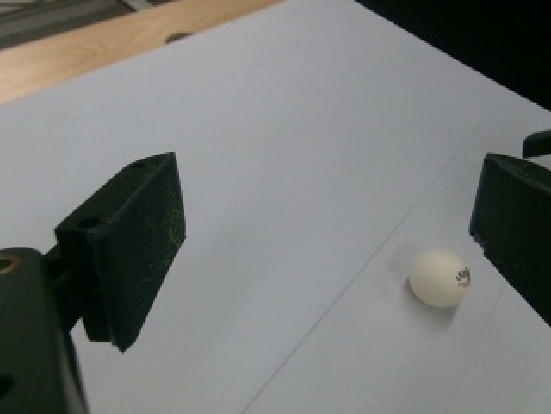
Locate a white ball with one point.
(439, 278)
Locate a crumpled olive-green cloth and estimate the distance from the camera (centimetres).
Not found
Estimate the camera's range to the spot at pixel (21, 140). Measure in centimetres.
30.0cm
